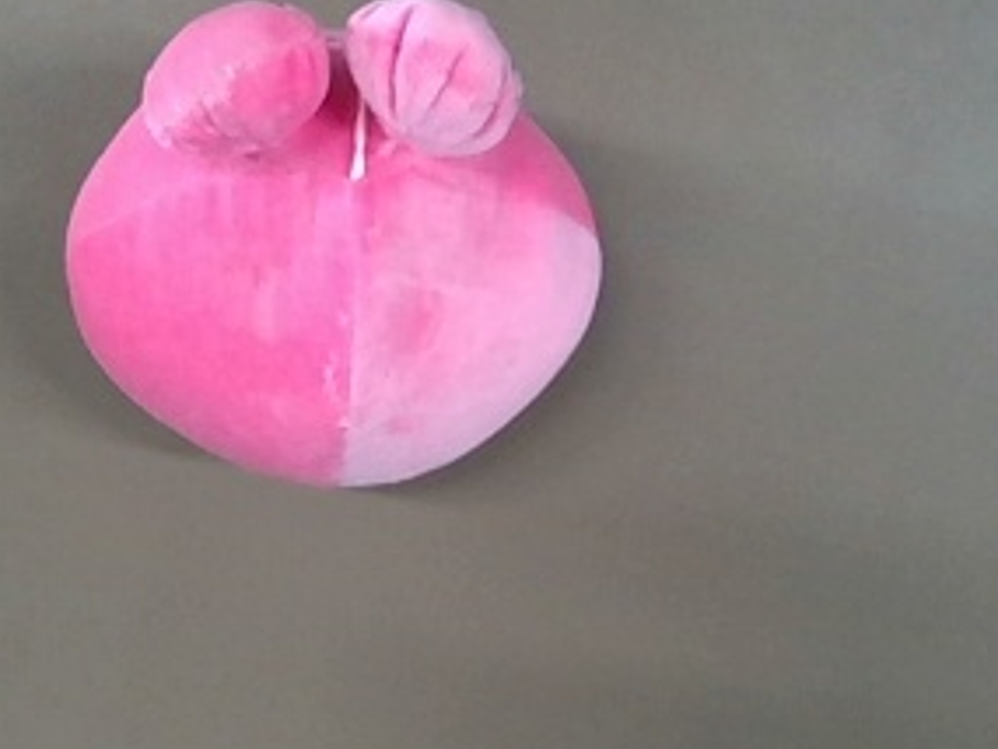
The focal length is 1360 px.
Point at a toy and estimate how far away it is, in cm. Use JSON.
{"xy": [337, 260], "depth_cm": 42.3}
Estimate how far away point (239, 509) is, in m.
0.57
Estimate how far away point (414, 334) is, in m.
0.44
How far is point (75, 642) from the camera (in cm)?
58.2
